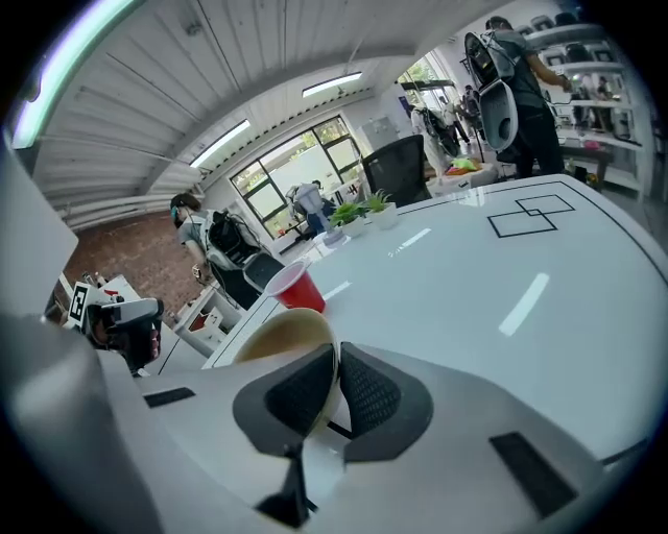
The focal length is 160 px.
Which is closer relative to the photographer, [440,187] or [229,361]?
[229,361]

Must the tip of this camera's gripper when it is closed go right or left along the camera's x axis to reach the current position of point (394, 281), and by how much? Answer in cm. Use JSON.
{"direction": "right", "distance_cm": 9.2}

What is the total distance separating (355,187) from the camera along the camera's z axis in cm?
303.2

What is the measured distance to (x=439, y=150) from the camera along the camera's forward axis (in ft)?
6.470

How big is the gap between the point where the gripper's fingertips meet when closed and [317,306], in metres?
0.131

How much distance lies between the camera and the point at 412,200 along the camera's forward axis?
1.044 m

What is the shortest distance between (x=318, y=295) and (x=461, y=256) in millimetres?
214

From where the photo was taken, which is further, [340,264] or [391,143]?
[391,143]

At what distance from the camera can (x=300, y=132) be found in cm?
341.1

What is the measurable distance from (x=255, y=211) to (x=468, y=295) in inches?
190.00

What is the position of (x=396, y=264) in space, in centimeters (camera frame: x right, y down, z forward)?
(9.8, -0.5, 24.4)

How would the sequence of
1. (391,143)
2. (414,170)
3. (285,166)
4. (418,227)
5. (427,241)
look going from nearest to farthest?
(427,241) → (418,227) → (391,143) → (414,170) → (285,166)

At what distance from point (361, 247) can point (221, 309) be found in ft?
8.642

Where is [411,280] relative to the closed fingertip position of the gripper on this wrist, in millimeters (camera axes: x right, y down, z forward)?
(112, -36, 96)

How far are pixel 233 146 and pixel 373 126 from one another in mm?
3444

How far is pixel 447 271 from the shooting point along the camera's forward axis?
17.9 cm

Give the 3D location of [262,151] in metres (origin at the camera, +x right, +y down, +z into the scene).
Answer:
(-1.875, -3.009, 3.360)

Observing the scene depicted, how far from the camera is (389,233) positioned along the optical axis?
33.3 cm

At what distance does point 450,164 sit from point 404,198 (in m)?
2.163

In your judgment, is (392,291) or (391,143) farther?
(391,143)

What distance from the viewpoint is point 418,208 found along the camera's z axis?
35.4 centimetres

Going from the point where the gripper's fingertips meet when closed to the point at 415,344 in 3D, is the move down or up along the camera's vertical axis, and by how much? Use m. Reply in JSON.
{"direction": "down", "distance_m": 0.022}

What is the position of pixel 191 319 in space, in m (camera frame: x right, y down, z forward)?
(-1.699, 0.619, 1.448)

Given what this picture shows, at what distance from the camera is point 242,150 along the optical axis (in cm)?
307.2

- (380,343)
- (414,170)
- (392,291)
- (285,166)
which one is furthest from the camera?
(285,166)

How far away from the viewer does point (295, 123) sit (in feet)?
10.166

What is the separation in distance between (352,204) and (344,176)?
451.3 cm
